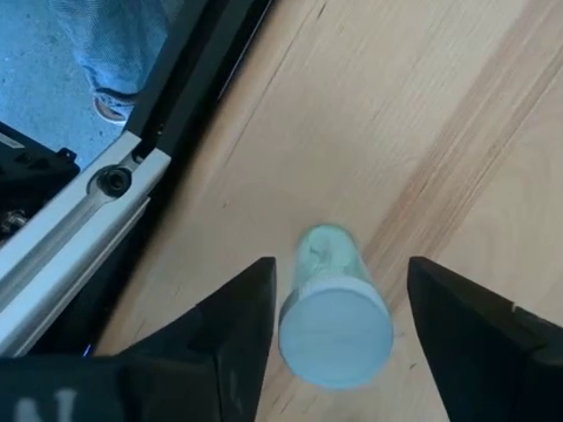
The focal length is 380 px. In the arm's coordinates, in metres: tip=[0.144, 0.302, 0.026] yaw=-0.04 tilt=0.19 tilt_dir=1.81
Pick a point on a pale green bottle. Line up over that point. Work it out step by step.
Pale green bottle: at (327, 292)
Spot straight below the gripper: (350, 273)
Error right in the image ≈ -0.006 m
Error up in the image ≈ 0.005 m, ignoring height (the point only appears below the landing spot because of the viewpoint)
Image right, in the arm's axes = (cos(yaw), sin(yaw)) = (cos(-0.04), sin(-0.04)) = (0.999, -0.040)
Image up, in the arm's axes = (-sin(yaw), cos(yaw)) = (0.040, 0.999)
Move = error right × image right + error up × image up = -0.006 × (0.999, -0.040) + 0.005 × (0.040, 0.999) = (-0.006, 0.005) m
Goal = tip + move = (0.144, 0.302) + (-0.006, 0.005) = (0.138, 0.307) m
Distance to move = √((-0.006)² + 0.005²) = 0.008 m
Lined up before the move (within 0.02 m)? 0.008 < 0.02, so yes
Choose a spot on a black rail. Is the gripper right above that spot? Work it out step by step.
Black rail: at (183, 82)
Spot straight below the gripper: (350, 273)
Error right in the image ≈ -0.059 m
Error up in the image ≈ 0.057 m
Image right, in the arm's axes = (cos(yaw), sin(yaw)) = (cos(-0.04), sin(-0.04)) = (0.999, -0.040)
Image up, in the arm's axes = (-sin(yaw), cos(yaw)) = (0.040, 0.999)
Move = error right × image right + error up × image up = -0.059 × (0.999, -0.040) + 0.057 × (0.040, 0.999) = (-0.057, 0.059) m
Goal = tip + move = (0.144, 0.302) + (-0.057, 0.059) = (0.087, 0.361) m
Distance to move = √((-0.057)² + 0.059²) = 0.082 m
Lined up (within 0.02 m)? 0.082 ≥ 0.02, so no
